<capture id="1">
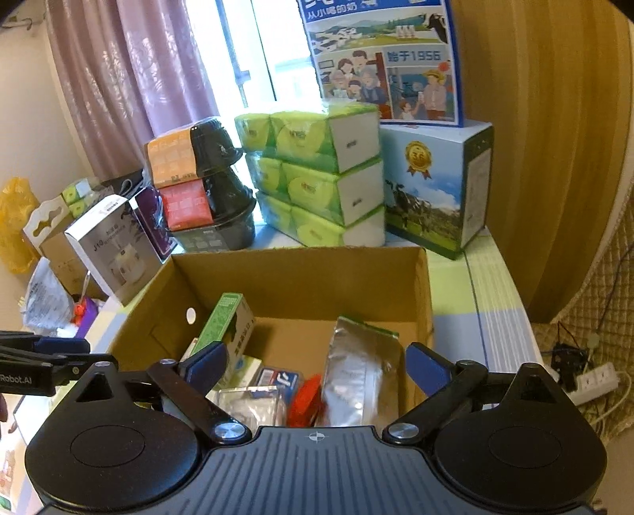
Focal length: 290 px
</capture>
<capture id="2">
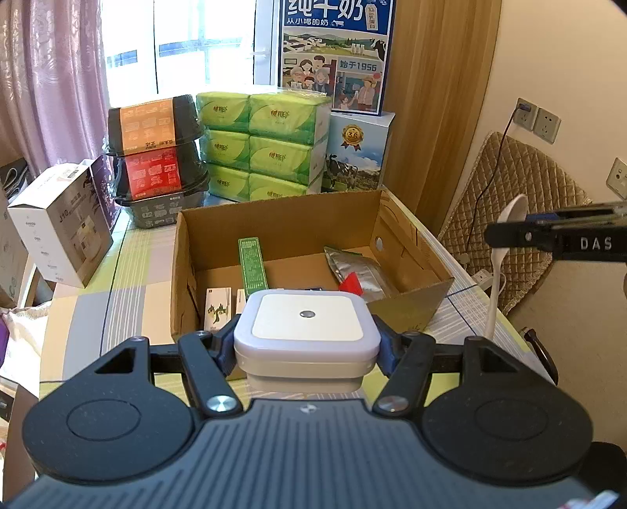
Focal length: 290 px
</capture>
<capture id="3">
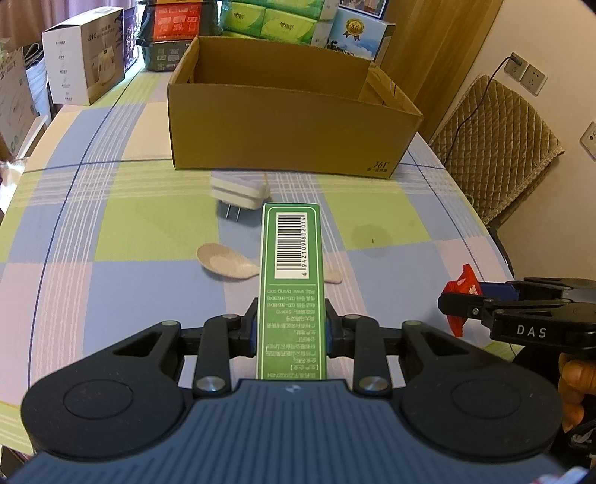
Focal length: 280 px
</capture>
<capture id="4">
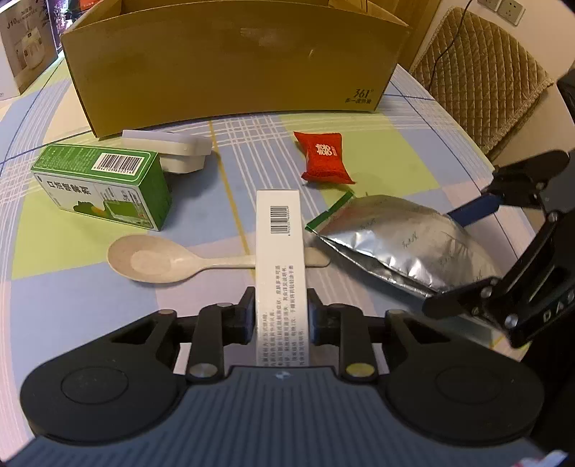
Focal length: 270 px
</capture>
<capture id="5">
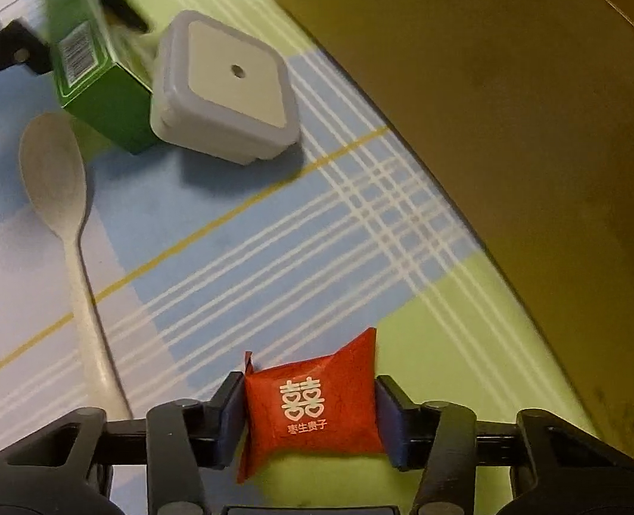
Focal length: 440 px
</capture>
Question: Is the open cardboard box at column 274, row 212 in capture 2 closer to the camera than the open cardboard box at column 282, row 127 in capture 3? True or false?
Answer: false

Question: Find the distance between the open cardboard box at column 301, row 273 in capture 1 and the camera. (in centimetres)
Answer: 35.8

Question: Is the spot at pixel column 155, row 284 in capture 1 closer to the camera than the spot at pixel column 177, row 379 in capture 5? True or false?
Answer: false

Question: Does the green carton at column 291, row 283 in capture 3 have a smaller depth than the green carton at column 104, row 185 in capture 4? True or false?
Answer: true

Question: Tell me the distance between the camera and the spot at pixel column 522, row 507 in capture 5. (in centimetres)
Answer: 5.3

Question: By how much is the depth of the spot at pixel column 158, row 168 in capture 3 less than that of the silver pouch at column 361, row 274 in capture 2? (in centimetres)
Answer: 9.5

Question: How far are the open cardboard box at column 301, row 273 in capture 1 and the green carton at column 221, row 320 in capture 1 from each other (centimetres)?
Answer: 11.3

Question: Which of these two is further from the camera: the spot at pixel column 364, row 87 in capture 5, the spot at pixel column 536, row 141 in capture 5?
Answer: spot at pixel column 364, row 87 in capture 5

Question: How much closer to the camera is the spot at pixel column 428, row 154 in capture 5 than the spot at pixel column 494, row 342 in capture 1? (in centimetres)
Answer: 13.7

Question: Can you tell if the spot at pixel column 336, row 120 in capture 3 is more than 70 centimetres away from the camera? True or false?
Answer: false

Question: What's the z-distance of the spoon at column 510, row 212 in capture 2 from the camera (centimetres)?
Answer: 17.6

